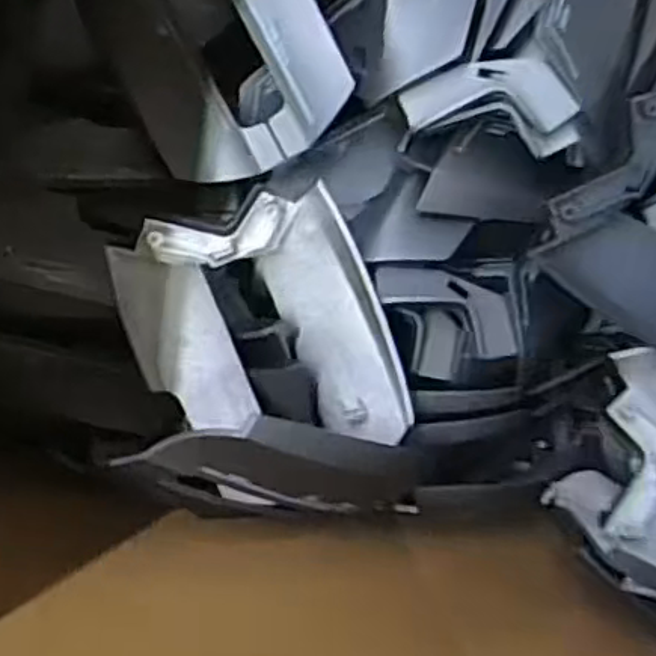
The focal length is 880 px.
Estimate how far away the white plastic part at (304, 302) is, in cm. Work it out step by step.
Opposite edges: (118, 313), (384, 313)
Actual span ≈ 6.6 cm
Apparent span = 384 − 118 = 266 px
Depth = focal length × actual span / apparent span = 880 × 6.6 / 266 = 21.8 cm
